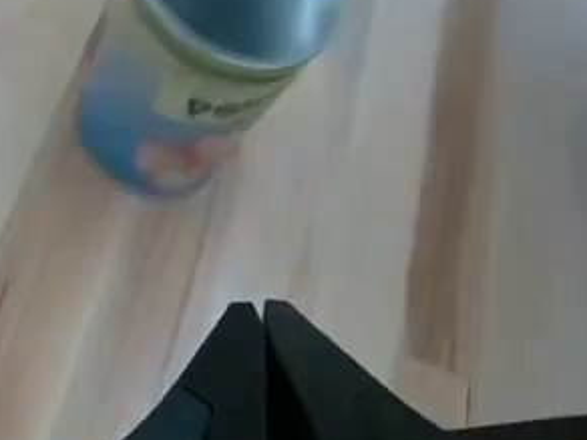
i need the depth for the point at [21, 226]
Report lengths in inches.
9.3 in
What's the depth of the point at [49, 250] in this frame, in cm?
23.9 cm
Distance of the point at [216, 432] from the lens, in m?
0.062 m
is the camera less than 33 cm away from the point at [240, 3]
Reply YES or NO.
YES
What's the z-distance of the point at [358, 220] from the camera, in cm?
31.3 cm
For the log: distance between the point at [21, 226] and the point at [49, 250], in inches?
0.6 in
